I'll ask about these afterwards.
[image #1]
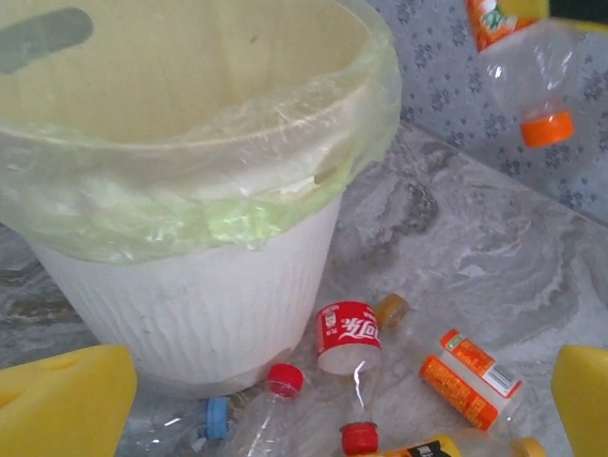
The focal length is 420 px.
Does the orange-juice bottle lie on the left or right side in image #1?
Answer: right
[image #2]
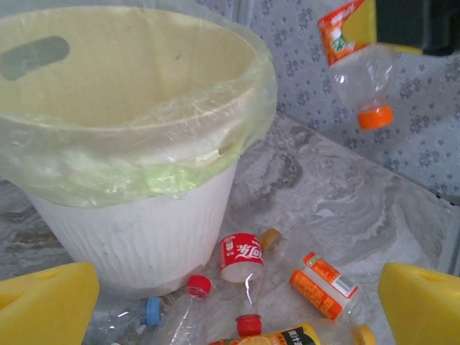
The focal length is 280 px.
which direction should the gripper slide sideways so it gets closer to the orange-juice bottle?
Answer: right
